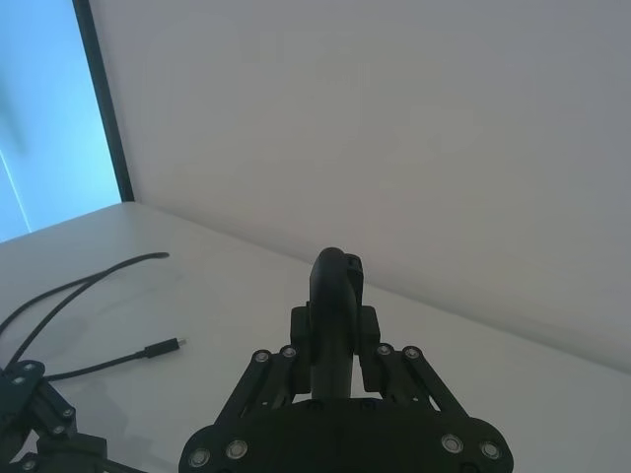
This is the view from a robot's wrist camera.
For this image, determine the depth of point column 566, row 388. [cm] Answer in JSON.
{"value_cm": 28.5}

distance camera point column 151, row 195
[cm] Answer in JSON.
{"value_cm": 73.0}

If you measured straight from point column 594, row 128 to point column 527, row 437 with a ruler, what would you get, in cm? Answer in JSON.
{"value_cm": 21.6}

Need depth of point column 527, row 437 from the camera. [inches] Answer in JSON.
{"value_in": 9.8}

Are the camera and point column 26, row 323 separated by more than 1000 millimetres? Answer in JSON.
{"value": false}

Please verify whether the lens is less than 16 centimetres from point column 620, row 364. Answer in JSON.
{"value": false}

